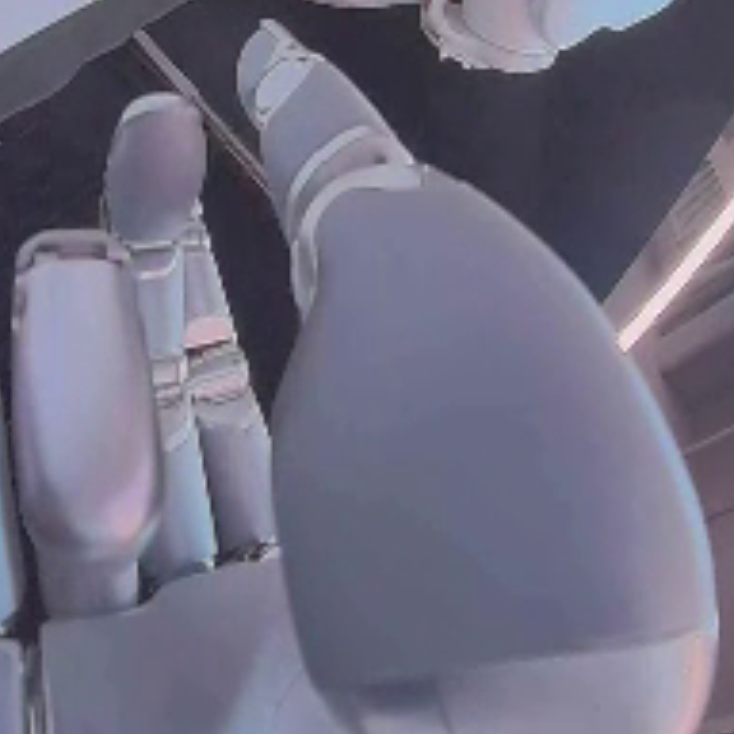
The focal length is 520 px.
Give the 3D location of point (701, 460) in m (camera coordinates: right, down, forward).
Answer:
(1.819, 0.467, 2.527)

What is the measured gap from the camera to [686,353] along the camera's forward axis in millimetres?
2600

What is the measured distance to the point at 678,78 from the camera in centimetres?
104.2

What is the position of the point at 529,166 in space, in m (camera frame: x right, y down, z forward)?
(0.390, -0.367, 1.149)

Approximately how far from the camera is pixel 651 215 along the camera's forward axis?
1189 millimetres

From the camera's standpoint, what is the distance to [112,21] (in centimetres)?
36.3

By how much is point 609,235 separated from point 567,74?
1.148 ft

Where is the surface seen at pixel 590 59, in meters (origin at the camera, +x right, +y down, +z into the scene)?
(0.525, -0.538, 1.030)

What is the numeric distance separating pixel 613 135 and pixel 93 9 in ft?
3.777

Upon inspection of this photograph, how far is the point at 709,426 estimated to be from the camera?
8.270 ft

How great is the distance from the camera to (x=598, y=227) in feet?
3.974

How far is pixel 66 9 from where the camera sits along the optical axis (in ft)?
0.921

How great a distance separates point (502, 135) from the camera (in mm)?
1121

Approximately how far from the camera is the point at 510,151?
113.6cm
